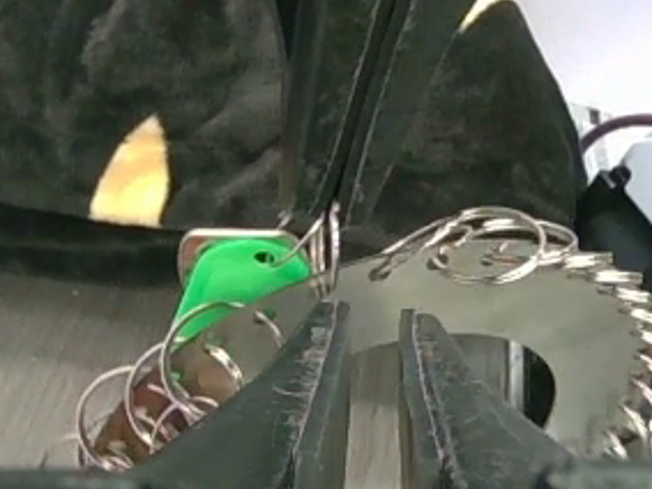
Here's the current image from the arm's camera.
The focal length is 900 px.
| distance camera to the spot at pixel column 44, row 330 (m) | 0.471 |
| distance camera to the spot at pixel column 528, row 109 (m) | 0.394 |
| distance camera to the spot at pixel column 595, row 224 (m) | 0.412 |
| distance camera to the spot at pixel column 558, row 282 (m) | 0.179 |
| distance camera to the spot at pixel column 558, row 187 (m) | 0.400 |
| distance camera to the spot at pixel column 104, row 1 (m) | 0.393 |
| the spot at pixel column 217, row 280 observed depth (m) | 0.162 |
